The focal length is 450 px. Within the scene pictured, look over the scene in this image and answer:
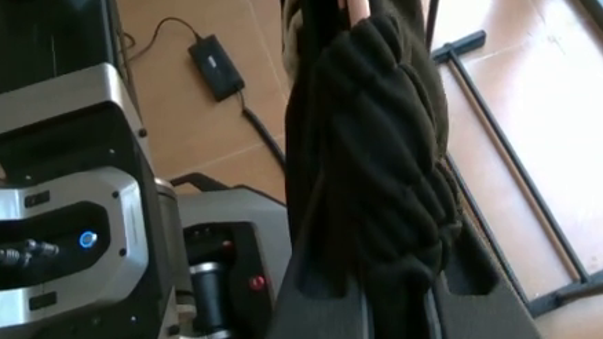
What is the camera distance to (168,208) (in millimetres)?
581

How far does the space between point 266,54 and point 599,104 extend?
38.40 inches

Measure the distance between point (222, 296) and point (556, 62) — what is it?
1.060 meters

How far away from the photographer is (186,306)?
53.2 cm

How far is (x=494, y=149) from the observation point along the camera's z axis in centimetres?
113.7

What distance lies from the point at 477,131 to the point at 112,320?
3.310 feet

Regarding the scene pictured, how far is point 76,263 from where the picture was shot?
461mm

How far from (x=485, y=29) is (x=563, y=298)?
761mm

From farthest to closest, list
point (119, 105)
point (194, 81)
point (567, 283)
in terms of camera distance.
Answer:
1. point (194, 81)
2. point (567, 283)
3. point (119, 105)

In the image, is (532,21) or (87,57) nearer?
(87,57)

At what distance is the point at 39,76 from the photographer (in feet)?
1.701

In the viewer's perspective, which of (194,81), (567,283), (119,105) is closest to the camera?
(119,105)

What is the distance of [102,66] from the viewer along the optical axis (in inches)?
20.09

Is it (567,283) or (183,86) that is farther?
(183,86)

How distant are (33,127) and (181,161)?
2.878 feet

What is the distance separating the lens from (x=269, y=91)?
4.567 feet

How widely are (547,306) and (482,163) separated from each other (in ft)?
1.257

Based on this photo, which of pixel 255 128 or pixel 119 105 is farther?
pixel 255 128

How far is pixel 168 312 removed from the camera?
447 mm

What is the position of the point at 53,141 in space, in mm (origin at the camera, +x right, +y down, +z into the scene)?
(-265, -30, 505)

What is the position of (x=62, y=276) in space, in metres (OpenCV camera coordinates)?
(-0.231, 0.104, 0.454)

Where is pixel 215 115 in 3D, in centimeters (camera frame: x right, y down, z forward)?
(-25.9, -16.7, 140.3)

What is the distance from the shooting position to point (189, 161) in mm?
1369
